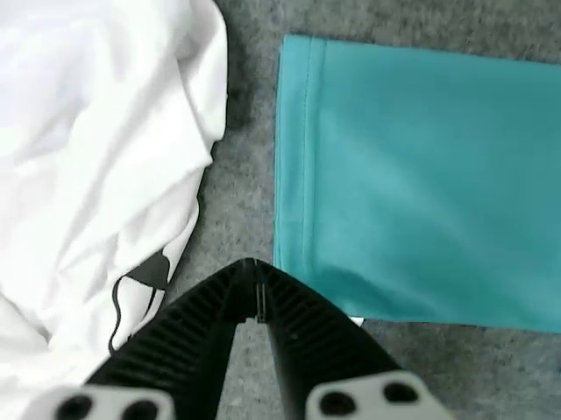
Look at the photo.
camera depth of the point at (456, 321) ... 23.3 cm
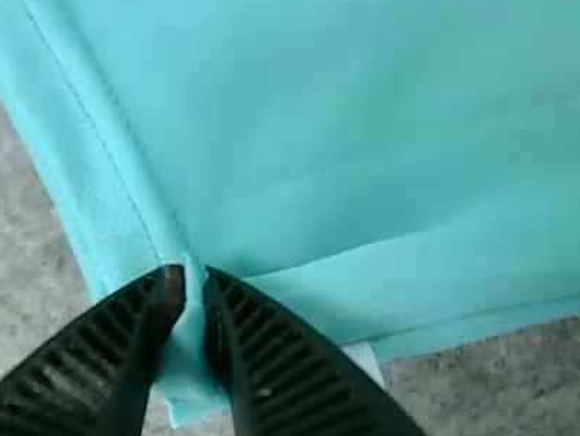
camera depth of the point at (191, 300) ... 12.6 cm
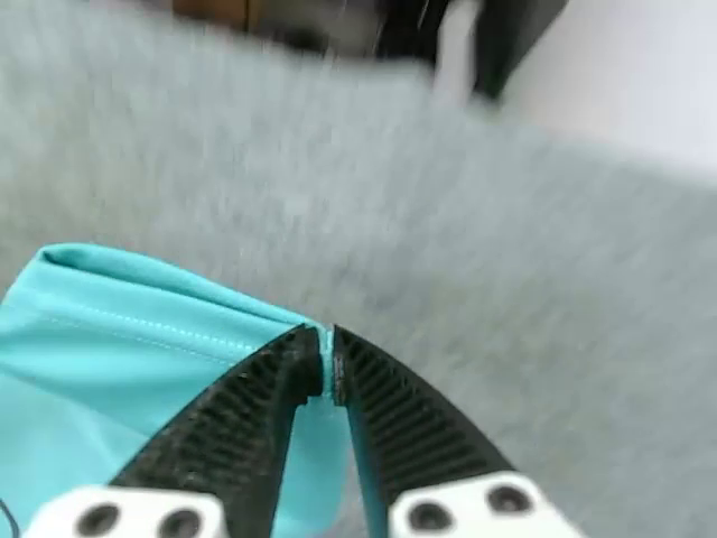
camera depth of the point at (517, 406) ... 31.5 cm
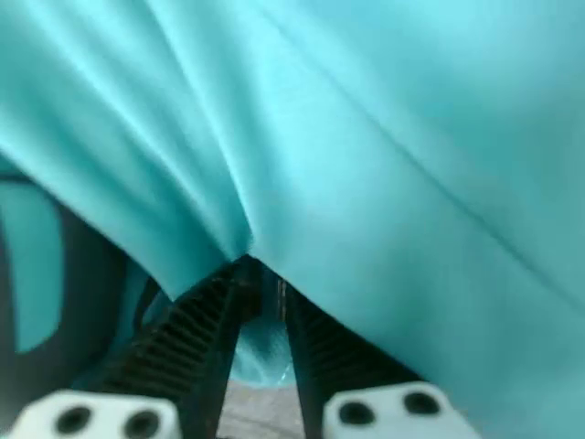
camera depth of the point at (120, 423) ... 7.0 cm
